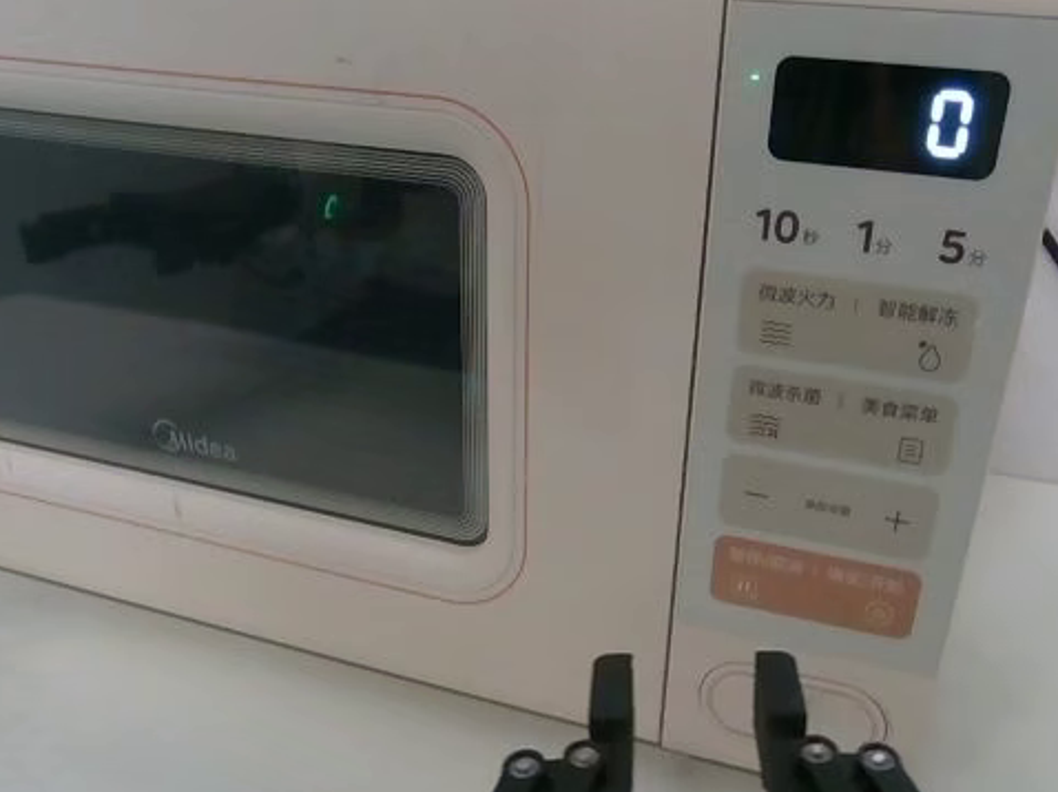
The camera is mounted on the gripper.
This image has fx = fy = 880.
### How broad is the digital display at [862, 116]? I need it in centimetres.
It measures about 2.3 centimetres.

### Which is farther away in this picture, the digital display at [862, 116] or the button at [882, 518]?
Looks like the button.

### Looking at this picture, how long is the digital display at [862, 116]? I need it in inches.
Roughly 2.1 inches.

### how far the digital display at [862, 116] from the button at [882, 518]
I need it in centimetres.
roughly 10.8 centimetres

